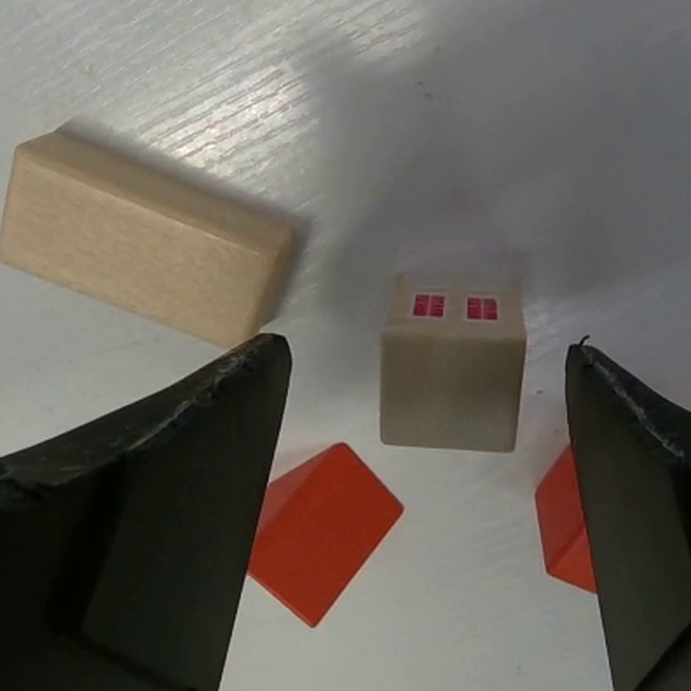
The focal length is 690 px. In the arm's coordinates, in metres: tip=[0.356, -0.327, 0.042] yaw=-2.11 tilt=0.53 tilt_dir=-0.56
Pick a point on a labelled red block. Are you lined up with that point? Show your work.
Labelled red block: at (328, 512)
Going straight down, the gripper lands at: (422, 355)
Offset right in the image ≈ -0.026 m
Offset up in the image ≈ -0.053 m
Image right, in the arm's axes = (cos(yaw), sin(yaw)) = (cos(-2.11), sin(-2.11)) = (-0.513, -0.858)
Image up, in the arm's axes = (-sin(yaw), cos(yaw)) = (0.858, -0.513)
Move = offset right × image right + offset up × image up = -0.026 × (-0.513, -0.858) + (-0.053) × (0.858, -0.513) = (-0.032, 0.049) m
New position = tip + move = (0.356, -0.327) + (-0.032, 0.049) = (0.324, -0.278) m
Distance to move = √((-0.032)² + 0.049²) = 0.059 m
Lined up (within 0.02 m)? 0.059 ≥ 0.02, so no
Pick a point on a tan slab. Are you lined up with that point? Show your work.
Tan slab: at (98, 224)
Going straight down, the gripper lands at: (422, 355)
Offset right in the image ≈ -0.070 m
Offset up in the image ≈ 0.027 m
Image right, in the arm's axes = (cos(yaw), sin(yaw)) = (cos(-2.11), sin(-2.11)) = (-0.513, -0.858)
Image up, in the arm's axes = (-sin(yaw), cos(yaw)) = (0.858, -0.513)
Move = offset right × image right + offset up × image up = -0.070 × (-0.513, -0.858) + 0.027 × (0.858, -0.513) = (0.059, 0.046) m
New position = tip + move = (0.356, -0.327) + (0.059, 0.046) = (0.415, -0.281) m
Distance to move = √(0.059² + 0.046²) = 0.075 m
Lined up (within 0.02 m)? 0.075 ≥ 0.02, so no
